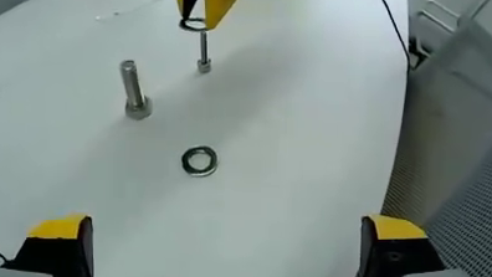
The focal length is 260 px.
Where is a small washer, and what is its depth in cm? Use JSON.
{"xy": [195, 150], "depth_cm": 26.1}
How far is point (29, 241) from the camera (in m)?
0.071
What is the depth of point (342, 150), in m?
0.261
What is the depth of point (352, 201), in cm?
21.5
